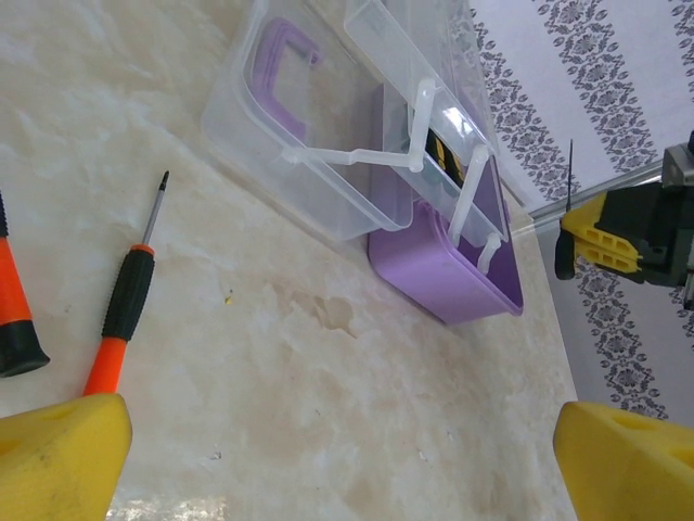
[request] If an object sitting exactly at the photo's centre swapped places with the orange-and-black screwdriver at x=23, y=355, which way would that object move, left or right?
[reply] Left
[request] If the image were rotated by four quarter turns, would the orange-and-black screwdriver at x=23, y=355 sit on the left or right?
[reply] Left
